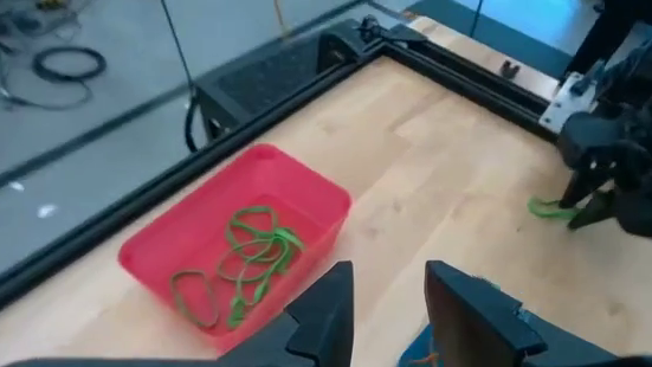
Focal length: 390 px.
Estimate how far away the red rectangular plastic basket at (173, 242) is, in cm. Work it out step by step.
True span ≈ 18.4 cm
Opposite edges: (173, 309), (300, 162)
Apparent span = √((300 − 173)² + (309 − 162)²) = 194 px
Depth = focal length × true span ÷ apparent span = 390 × 18.4 ÷ 194 = 37.0 cm
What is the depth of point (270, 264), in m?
0.397
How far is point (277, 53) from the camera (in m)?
1.112
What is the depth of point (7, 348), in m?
0.315
